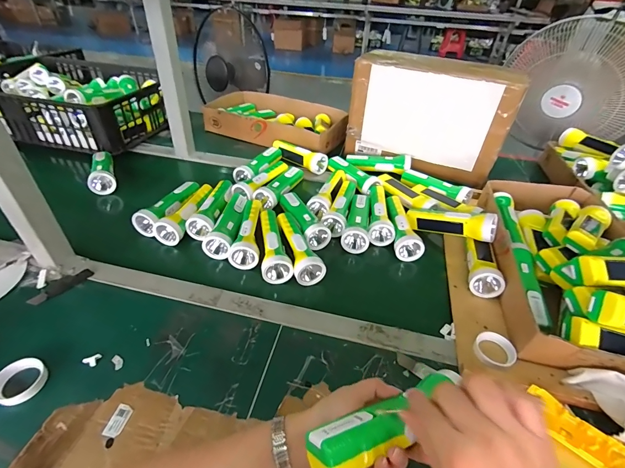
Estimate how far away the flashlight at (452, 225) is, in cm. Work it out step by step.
Edges: (406, 216), (497, 227)
Real size: about 18.2 cm
Apparent size = sqrt((497 - 406)^2 + (227 - 216)^2) = 92 px
Focal length: about 330 px
Depth = focal length * real size / apparent size = 330 * 18.2 / 92 = 65.3 cm
